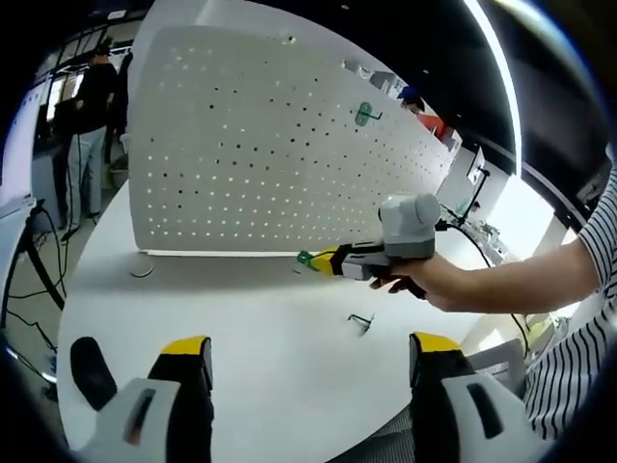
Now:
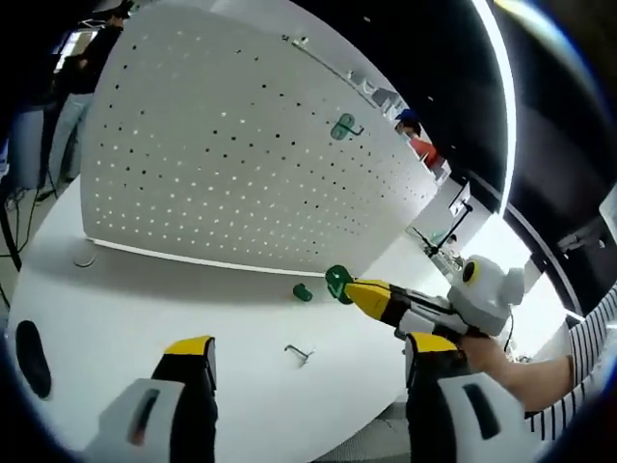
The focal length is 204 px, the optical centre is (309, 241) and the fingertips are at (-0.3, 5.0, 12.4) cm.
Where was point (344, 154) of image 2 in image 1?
[368, 138]
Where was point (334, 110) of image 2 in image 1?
[353, 100]
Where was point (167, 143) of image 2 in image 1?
[201, 149]
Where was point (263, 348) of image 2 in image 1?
[323, 321]
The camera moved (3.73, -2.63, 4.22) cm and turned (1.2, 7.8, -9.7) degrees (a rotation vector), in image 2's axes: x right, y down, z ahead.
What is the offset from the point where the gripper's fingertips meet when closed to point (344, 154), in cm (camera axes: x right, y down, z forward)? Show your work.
In image 1: (368, 138)
Lens distortion: too large to triangulate
Depth ≈ 29.9 cm
Right of the camera ≈ 5.5 cm
Down from the camera ≈ -13.6 cm
From the fingertips = (right, down, depth) - fingertips = (5.5, -13.6, 29.9) - (-0.3, 5.0, 12.4) = (5.8, -18.6, 17.5) cm
Between the fingers? no
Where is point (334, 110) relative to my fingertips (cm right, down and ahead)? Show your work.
In image 1: (353, 100)
Lens distortion: too large to triangulate
Depth ≈ 23.9 cm
Right of the camera ≈ 3.4 cm
Down from the camera ≈ -18.1 cm
From the fingertips = (right, down, depth) - fingertips = (3.4, -18.1, 23.9) - (-0.3, 5.0, 12.4) = (3.7, -23.1, 11.5) cm
Between the fingers? no
